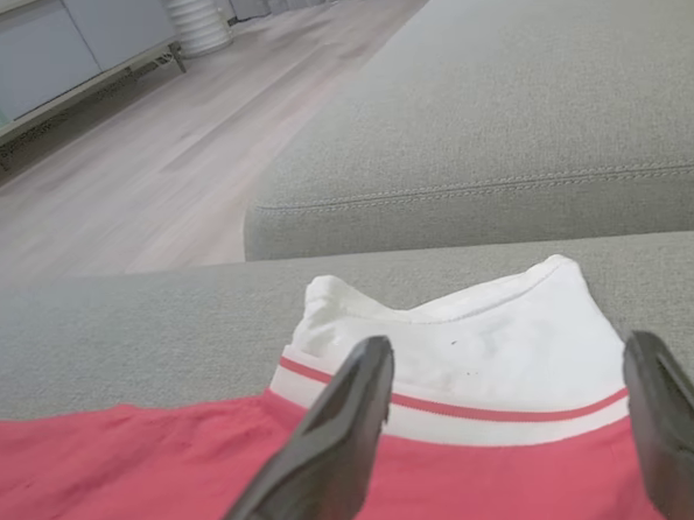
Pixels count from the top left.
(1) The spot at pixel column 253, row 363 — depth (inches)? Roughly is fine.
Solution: 11 in
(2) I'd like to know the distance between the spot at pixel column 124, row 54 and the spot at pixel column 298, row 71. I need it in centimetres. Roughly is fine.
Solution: 85 cm
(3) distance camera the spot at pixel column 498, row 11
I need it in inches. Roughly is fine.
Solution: 31 in
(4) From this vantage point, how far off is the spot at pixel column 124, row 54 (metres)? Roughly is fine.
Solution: 2.87 m
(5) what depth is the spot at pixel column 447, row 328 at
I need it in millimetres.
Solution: 248 mm
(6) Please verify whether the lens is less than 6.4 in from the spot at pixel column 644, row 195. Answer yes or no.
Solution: No
